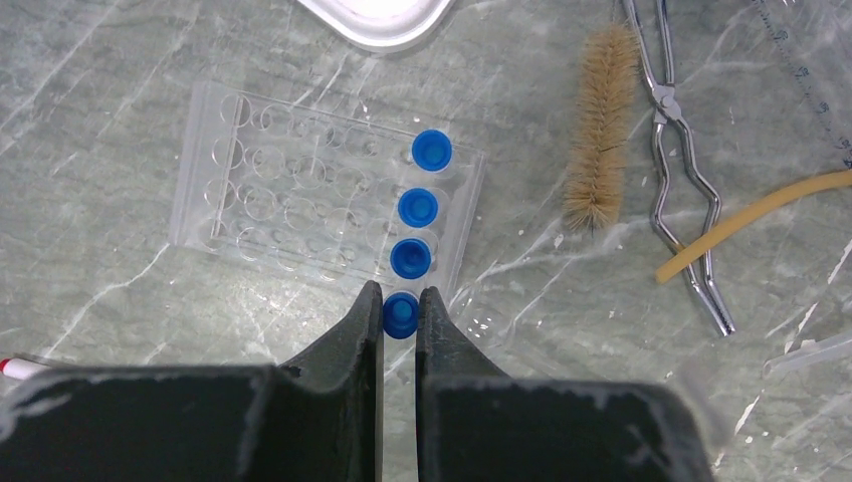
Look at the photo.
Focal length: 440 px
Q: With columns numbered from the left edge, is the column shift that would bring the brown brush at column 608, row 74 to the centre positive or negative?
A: Negative
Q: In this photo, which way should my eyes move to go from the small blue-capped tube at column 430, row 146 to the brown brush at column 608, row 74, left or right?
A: Right
